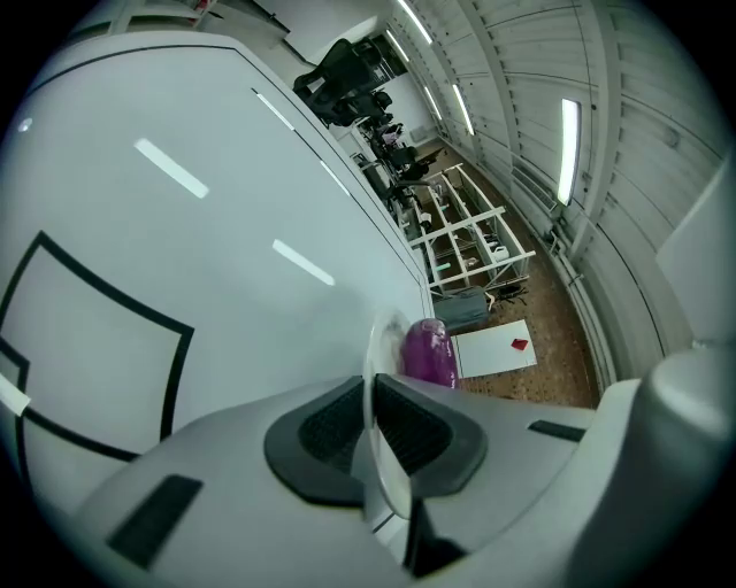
> How far away does pixel (x=252, y=256) sit from the point where this was shot?
10.0cm
> How far into the scene is pixel (x=370, y=249), counting from the camera?
26.1cm
> Along the viewing direction, how far away is pixel (x=510, y=263)?
182.1cm
> Which is closer to where the photo was taken from, pixel (x=254, y=327) or pixel (x=464, y=303)?
pixel (x=254, y=327)
> Tell me the distance from the viewpoint to pixel (x=465, y=229).
284.7cm
> How far away from the viewer does pixel (x=301, y=332) sit?
11.9cm
> Please determine how far apart pixel (x=464, y=303) and pixel (x=370, y=249) are.
212.8cm
